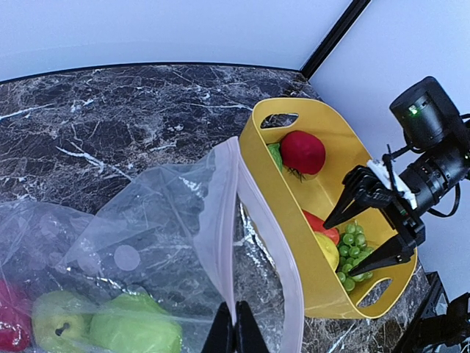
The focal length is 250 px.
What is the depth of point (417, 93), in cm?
20.1
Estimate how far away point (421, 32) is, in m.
0.425
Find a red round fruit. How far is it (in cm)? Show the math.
Position in the image: (302, 151)
Endpoints: (280, 141), (324, 163)
Size in pixels = sqrt((324 - 280)**2 + (163 - 141)**2) = 49 px
Physical size ~ 8.4 cm
Distance = focal length * physical size / size in pixels = 250 * 8.4 / 49 = 42.9 cm
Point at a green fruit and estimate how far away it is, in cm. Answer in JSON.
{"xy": [131, 323], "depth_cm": 18.2}
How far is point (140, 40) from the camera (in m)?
0.424
